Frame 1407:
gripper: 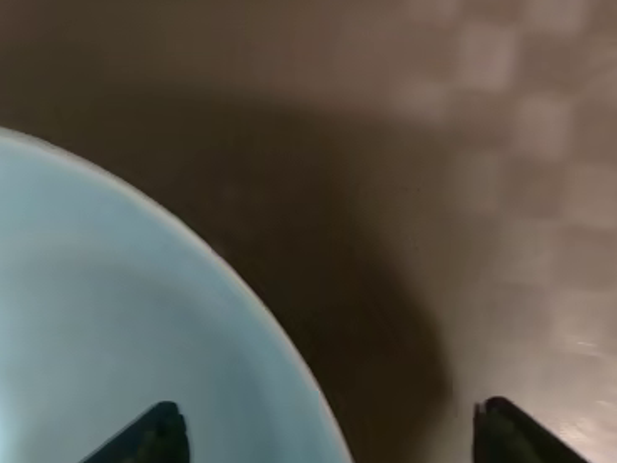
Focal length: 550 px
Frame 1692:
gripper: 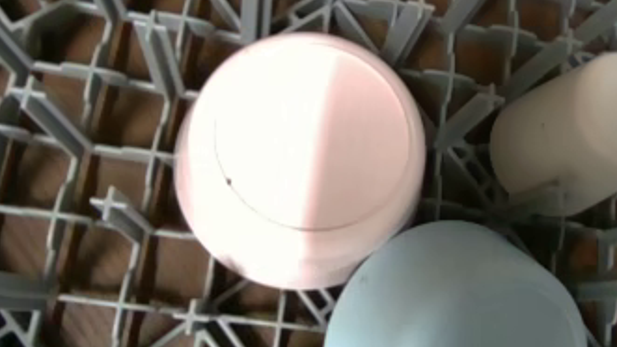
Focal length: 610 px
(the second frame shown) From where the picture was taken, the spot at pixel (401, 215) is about 26 centimetres away.
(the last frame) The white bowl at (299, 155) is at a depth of 25 centimetres.
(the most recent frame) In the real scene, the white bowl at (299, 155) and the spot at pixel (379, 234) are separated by 5 centimetres, point to point.
